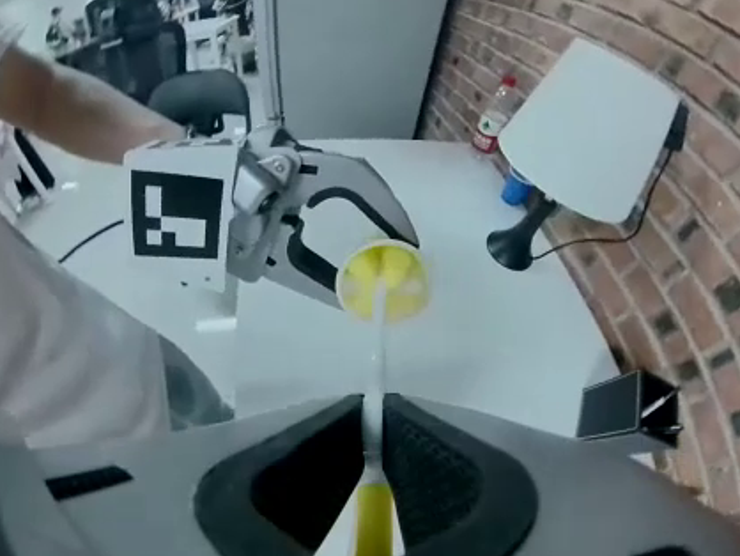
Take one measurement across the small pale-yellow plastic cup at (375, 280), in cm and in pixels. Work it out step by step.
Real span ≈ 6.7 cm
Opposite edges: (337, 280), (427, 280)
Span in pixels = 427 - 337 = 90 px
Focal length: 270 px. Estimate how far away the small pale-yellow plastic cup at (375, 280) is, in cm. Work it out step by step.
Distance from the camera = focal length · real span / span in pixels = 270 · 6.7 / 90 = 20.1 cm
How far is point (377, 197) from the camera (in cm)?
18.4
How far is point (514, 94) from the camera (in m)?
0.52
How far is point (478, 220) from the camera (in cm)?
51.9
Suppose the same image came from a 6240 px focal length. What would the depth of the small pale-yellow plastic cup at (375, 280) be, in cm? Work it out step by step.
Distance from the camera = focal length · real span / span in pixels = 6240 · 6.7 / 90 = 464.5 cm
